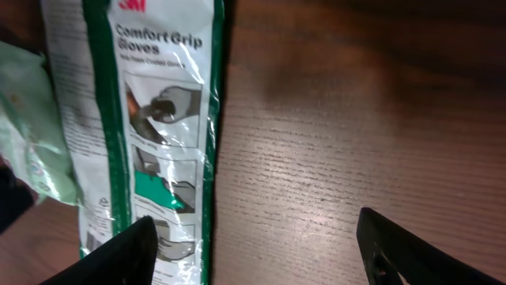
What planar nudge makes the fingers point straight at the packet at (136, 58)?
left: 2.5 in, up: 2.1 in

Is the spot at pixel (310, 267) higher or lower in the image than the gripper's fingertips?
lower

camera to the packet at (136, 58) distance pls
5.5 in

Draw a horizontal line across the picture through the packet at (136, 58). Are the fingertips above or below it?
below

